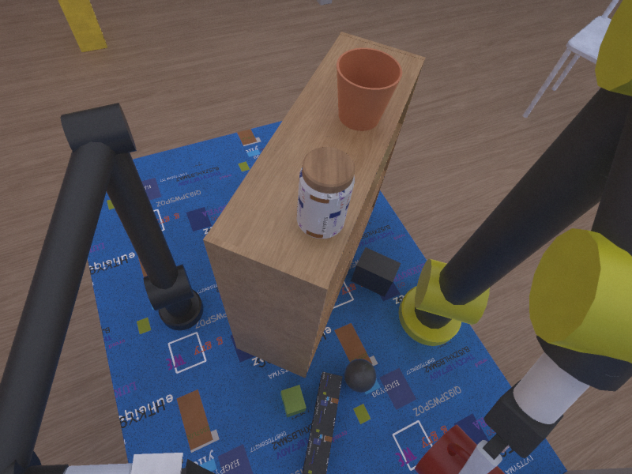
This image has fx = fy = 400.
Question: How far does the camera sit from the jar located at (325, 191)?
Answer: 16.4 inches

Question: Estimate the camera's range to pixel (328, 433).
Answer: 30.0 inches

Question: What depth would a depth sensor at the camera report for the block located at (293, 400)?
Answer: 30.8 inches

